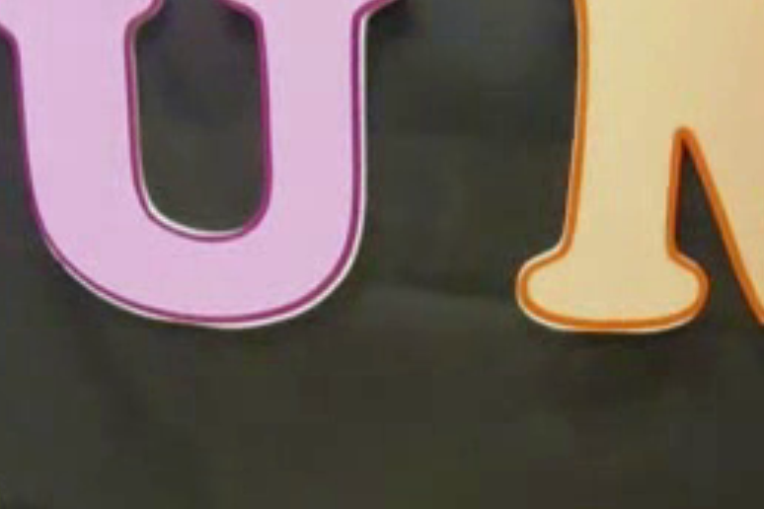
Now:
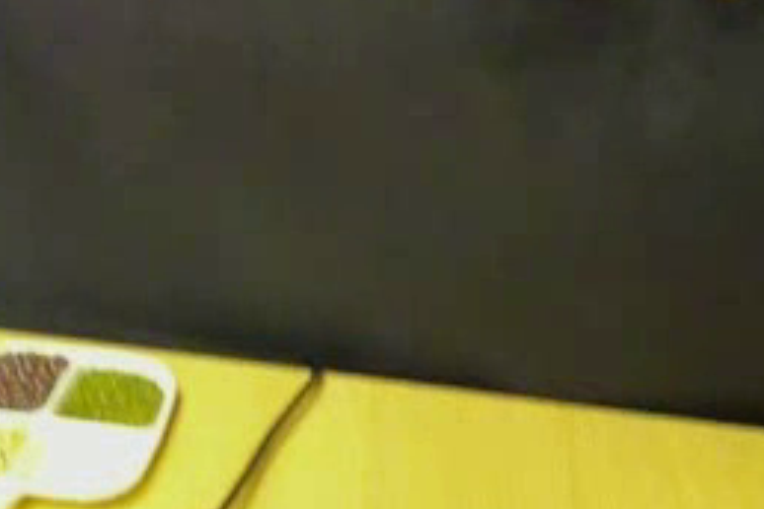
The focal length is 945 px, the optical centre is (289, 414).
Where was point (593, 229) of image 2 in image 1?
out of view
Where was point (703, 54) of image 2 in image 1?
[757, 380]
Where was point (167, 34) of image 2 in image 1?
[268, 379]
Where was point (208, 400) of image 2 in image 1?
out of view
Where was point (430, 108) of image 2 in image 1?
[509, 446]
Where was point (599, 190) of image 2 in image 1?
out of view
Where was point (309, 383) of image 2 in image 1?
out of view
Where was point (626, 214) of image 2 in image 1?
out of view
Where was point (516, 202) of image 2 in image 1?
out of view
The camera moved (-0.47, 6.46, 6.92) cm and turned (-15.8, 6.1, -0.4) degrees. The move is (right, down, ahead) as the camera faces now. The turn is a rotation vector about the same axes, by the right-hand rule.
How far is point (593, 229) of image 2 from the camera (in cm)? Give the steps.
In image 1: out of view, so can't triangulate
Depth ~ 57.0 cm
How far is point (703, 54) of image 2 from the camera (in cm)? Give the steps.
In image 1: (757, 380)
Lens distortion: too large to triangulate
Depth ~ 47.6 cm
